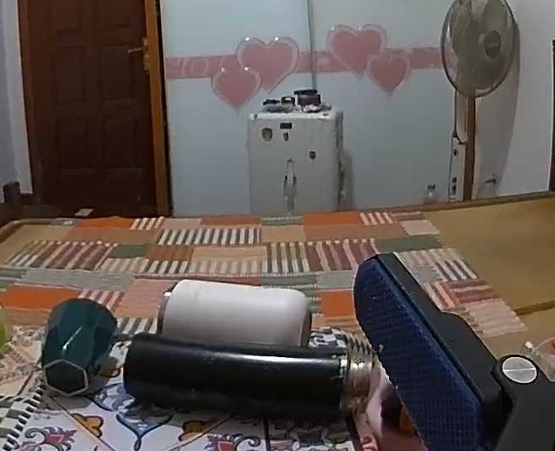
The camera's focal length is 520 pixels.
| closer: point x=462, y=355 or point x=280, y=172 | point x=462, y=355 |
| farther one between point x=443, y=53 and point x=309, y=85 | point x=309, y=85 |
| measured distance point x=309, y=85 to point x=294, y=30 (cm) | 26 |
